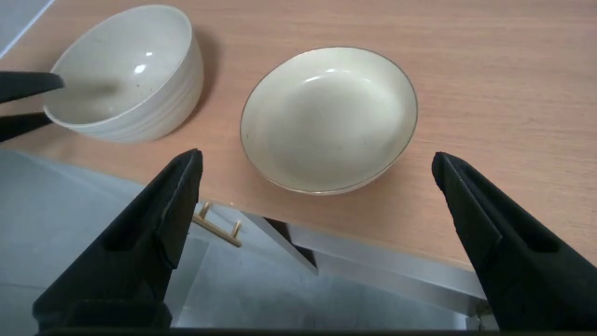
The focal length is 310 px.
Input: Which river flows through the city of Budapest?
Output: The Danube
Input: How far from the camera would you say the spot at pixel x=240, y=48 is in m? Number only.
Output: 0.393
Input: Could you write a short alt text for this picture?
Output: Two pale dishes sit on a wooden surface as dark gripper fingers reach in.
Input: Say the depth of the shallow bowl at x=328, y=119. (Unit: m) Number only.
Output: 0.295
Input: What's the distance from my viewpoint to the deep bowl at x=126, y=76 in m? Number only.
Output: 0.344
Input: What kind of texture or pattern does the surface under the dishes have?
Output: Wood grain
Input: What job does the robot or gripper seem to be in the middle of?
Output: Moving or arranging dishes
